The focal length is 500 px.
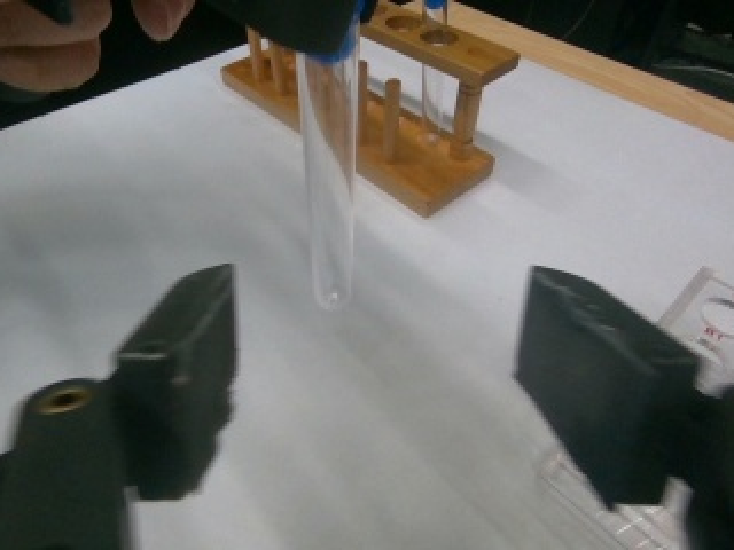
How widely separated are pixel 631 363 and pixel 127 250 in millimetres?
293

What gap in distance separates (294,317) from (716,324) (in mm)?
182

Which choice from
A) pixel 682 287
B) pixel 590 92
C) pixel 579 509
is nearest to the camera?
pixel 579 509

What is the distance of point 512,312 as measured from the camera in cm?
27.3

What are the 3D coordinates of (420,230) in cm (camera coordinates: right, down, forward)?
(3.3, -2.8, 31.4)

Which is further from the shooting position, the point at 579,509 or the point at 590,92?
the point at 590,92

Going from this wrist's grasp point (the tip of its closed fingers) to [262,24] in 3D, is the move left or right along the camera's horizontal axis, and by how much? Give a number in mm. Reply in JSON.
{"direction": "left", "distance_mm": 21}

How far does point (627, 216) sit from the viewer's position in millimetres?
326

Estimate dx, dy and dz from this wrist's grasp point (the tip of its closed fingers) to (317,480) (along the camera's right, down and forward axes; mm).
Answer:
(-21, 81, 98)

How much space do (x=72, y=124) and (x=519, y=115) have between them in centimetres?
36.2

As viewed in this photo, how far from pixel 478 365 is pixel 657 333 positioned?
0.177 m

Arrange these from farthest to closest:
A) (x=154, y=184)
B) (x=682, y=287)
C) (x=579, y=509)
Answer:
(x=154, y=184) → (x=682, y=287) → (x=579, y=509)

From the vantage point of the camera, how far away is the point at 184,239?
304mm

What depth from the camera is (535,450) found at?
0.734 feet

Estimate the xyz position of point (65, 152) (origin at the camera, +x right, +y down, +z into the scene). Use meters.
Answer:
(-0.231, -0.094, 0.364)

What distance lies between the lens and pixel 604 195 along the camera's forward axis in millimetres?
340

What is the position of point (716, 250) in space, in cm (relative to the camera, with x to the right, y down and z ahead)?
(20.5, -1.4, 30.8)

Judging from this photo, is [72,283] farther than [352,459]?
Yes

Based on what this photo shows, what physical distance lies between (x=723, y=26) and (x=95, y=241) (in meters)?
2.256

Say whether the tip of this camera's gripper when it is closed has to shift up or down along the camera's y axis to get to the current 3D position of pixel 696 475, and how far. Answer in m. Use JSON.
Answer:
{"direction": "down", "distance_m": 0.020}

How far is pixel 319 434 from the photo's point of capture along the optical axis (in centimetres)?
22.5

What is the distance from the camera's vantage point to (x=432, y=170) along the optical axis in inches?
12.97

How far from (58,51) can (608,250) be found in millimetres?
292

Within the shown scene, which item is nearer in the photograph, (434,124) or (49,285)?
(49,285)

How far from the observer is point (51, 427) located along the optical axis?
57mm

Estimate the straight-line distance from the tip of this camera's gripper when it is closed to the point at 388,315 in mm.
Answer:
158

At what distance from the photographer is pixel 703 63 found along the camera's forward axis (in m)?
1.738
